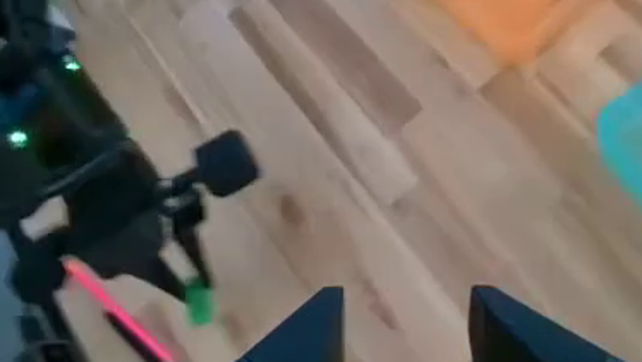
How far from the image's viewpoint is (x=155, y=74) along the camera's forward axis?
2.038 ft

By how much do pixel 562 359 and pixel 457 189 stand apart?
40.6cm

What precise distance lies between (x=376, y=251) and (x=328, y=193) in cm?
7.2

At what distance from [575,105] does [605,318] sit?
17.5cm

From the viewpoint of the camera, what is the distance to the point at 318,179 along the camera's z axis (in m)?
0.516

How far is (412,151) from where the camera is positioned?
491mm

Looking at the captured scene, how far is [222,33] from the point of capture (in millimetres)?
605

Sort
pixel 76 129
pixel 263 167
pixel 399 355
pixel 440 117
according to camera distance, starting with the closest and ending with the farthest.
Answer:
pixel 76 129, pixel 399 355, pixel 440 117, pixel 263 167

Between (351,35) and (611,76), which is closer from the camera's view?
(611,76)

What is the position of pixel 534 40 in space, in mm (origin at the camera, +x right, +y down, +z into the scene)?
(174, -114, 447)

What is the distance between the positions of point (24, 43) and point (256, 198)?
27.7 cm

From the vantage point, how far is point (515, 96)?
473 mm

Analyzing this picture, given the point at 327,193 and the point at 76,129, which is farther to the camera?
the point at 327,193

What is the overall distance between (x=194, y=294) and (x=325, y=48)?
0.884ft

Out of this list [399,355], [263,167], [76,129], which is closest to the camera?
[76,129]

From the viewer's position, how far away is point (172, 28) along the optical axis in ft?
2.075

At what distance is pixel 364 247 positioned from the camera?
0.481 metres

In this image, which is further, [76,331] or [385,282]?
[76,331]

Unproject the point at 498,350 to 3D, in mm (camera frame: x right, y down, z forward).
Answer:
(28, 27, 86)

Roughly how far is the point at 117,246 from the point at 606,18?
1.406 ft

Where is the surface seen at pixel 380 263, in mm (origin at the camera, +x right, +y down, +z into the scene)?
(51, 71, 472)

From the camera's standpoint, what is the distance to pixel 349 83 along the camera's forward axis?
1.753 feet

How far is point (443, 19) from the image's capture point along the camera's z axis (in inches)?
20.43
